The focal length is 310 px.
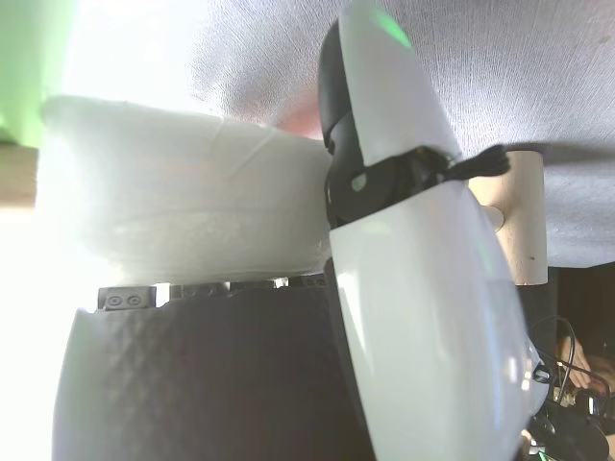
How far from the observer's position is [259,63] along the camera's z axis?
103mm

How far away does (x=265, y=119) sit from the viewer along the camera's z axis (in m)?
0.135

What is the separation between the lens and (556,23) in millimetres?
84

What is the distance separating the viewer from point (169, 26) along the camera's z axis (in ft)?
0.292

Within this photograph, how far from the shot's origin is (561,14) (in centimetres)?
8.1

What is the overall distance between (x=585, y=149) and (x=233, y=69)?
176 mm

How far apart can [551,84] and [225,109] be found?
0.128m

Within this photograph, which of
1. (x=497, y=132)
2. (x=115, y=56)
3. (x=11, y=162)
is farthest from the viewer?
(x=497, y=132)

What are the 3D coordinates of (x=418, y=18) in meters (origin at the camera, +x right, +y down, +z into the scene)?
(0.032, -0.068, 0.087)

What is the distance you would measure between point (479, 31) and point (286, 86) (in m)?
0.066

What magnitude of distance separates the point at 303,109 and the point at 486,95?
0.242 ft

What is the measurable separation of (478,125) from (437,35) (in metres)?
0.061

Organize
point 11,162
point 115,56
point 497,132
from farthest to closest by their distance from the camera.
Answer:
point 497,132 → point 115,56 → point 11,162

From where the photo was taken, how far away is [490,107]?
4.92 inches

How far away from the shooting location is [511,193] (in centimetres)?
15.2

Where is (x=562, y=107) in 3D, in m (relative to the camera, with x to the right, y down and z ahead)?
(0.105, -0.058, 0.120)

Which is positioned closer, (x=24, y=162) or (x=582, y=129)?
(x=24, y=162)

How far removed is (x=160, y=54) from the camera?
0.326 feet

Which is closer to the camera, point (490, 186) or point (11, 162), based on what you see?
point (11, 162)

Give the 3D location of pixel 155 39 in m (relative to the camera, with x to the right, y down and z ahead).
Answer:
(-0.049, -0.066, 0.093)

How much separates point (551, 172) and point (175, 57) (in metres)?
0.211

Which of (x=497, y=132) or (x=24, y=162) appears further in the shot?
(x=497, y=132)

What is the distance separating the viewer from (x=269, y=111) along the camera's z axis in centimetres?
13.0
